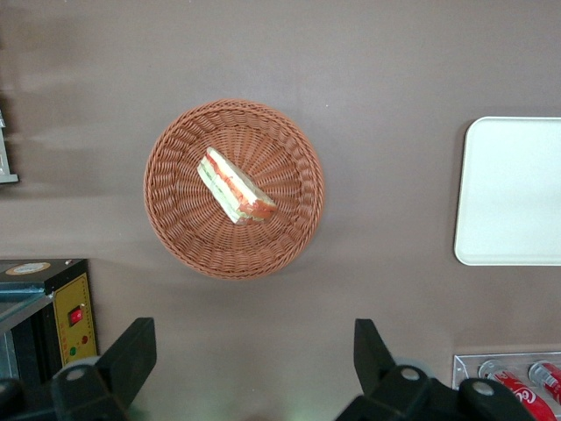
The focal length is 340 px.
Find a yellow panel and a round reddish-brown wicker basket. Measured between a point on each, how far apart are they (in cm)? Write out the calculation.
Yellow panel: pixel (69, 312), depth ≈ 56.5 cm
Round reddish-brown wicker basket: pixel (175, 228), depth ≈ 58.8 cm
Gap in the image plane ≈ 22.1 cm
Depth gap = 58.8 - 56.5 = 2.3 cm
Straight-line distance = √(gap in the image plane² + depth gap²) = √(22.1² + 2.3²) = 22.2 cm
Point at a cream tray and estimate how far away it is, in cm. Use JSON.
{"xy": [513, 189], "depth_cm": 60.5}
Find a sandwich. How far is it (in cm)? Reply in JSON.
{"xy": [235, 186], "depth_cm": 50.0}
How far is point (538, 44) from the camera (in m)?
0.566
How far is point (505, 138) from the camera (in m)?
0.588
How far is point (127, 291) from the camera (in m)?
0.640
